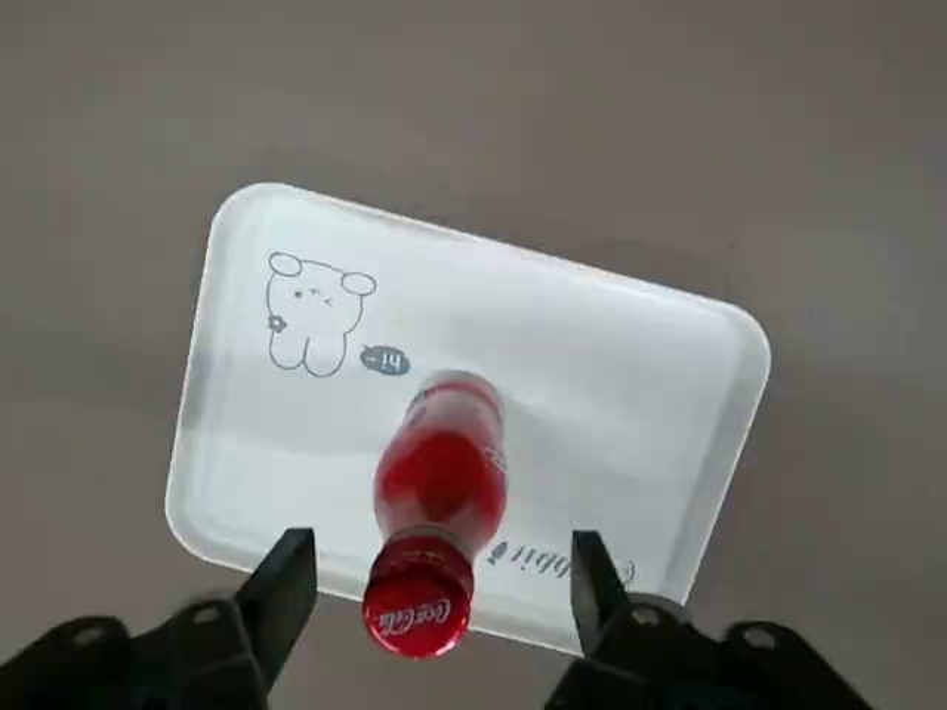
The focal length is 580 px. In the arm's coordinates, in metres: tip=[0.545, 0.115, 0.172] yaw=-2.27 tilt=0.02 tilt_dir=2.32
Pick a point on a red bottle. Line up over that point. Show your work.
Red bottle: pixel (441, 472)
Going straight down, the gripper lands at: (445, 549)
Offset right in the image ~ -0.004 m
Offset up in the image ~ 0.008 m
Image right, in the arm's axes = (cos(yaw), sin(yaw)) = (cos(-2.27), sin(-2.27)) = (-0.644, -0.765)
Image up, in the arm's axes = (-sin(yaw), cos(yaw)) = (0.765, -0.644)
Move = offset right * image right + offset up * image up = -0.004 * (-0.644, -0.765) + 0.008 * (0.765, -0.644) = (0.009, -0.002) m
New position = tip + move = (0.545, 0.115) + (0.009, -0.002) = (0.554, 0.113) m
Length of the move = sqrt(0.009**2 + (-0.002)**2) = 0.009 m
Lined up before moving (within 0.02 m)? 0.009 < 0.02, so yes
